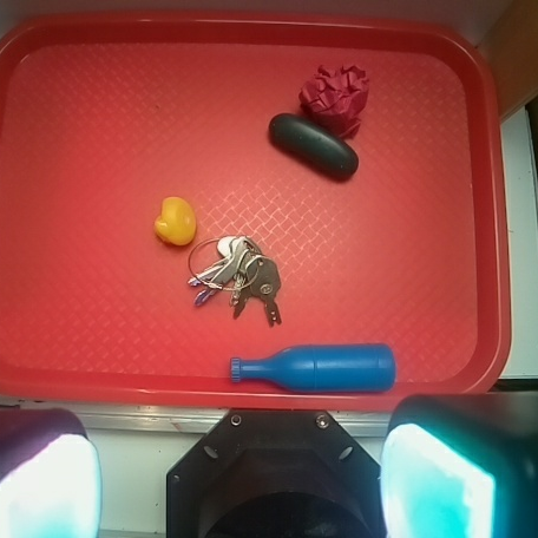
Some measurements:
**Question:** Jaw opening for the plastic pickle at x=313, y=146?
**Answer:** 0.026 metres

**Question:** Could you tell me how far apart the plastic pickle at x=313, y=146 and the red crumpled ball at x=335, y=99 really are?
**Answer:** 0.038 metres

